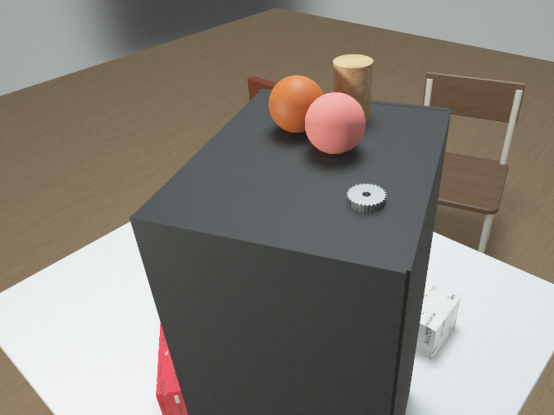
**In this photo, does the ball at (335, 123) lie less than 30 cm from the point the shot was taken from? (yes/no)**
no

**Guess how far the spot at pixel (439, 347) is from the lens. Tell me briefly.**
Around 106.0 cm.

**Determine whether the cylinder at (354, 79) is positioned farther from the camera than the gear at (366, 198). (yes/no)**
yes

